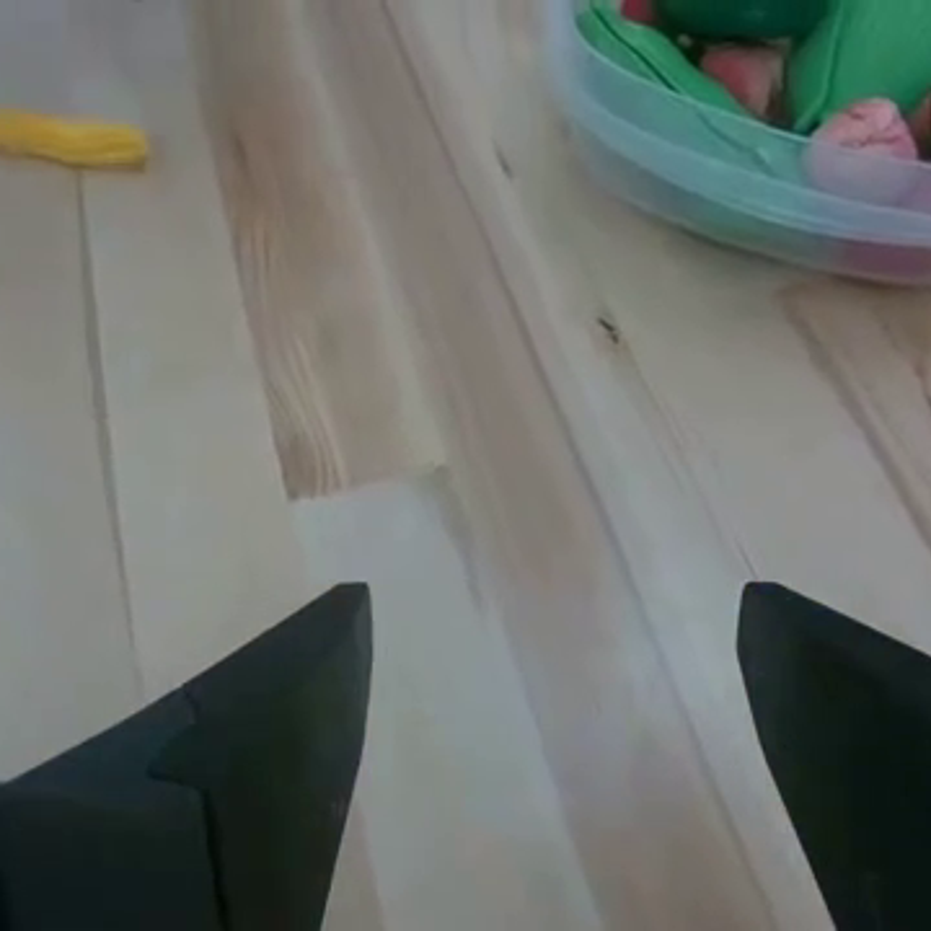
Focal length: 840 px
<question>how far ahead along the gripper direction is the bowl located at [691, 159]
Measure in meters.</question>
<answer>About 0.151 m along the axis.</answer>
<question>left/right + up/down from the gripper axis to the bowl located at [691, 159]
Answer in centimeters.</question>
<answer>Move the gripper 4.8 cm to the right and 5.5 cm up.</answer>
